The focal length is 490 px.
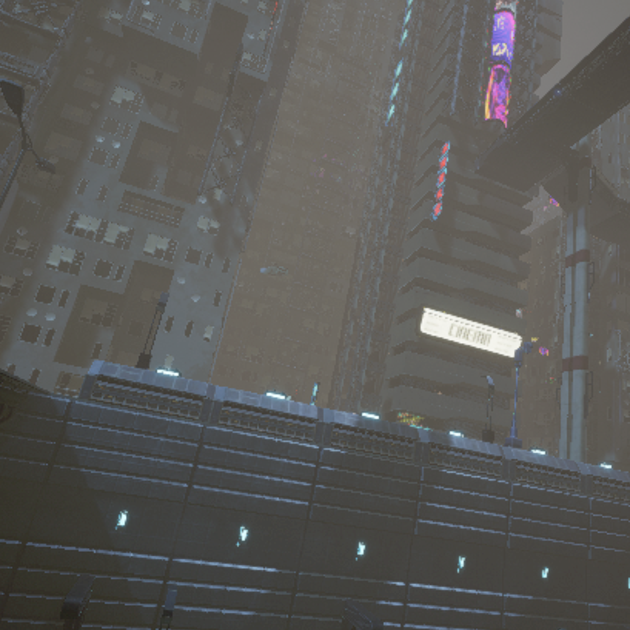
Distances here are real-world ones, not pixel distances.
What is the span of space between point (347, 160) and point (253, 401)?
2301 inches

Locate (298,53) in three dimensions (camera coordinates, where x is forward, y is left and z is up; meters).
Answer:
(79.91, 2.30, 42.05)

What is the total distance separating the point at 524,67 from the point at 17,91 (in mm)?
49482

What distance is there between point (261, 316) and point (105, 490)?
43840 mm

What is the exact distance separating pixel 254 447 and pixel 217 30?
40.6m

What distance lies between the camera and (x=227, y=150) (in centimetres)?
4204

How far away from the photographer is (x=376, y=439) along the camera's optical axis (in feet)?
90.1

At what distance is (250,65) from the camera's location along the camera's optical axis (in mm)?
44111

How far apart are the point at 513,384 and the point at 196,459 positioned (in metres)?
30.6

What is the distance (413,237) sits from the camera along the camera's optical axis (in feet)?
154

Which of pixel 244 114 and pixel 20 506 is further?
pixel 244 114

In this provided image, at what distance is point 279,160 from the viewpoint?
244 feet

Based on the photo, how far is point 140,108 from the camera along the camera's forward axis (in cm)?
4346

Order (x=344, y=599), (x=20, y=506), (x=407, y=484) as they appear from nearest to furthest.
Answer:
(x=20, y=506)
(x=344, y=599)
(x=407, y=484)

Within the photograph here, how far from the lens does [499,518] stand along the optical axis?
27670mm

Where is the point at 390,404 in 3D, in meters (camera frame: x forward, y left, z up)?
(42.14, -6.71, -7.71)

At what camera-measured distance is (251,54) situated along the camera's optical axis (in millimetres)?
44325

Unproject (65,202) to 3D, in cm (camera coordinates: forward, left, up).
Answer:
(3993, 1889, 865)

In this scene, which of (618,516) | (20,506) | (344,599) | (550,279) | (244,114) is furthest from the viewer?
(550,279)

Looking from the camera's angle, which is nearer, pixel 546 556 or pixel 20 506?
pixel 20 506

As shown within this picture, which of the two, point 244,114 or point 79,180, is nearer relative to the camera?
point 79,180

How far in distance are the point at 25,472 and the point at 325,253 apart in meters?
54.4

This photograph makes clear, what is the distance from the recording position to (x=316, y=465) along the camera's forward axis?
2613cm
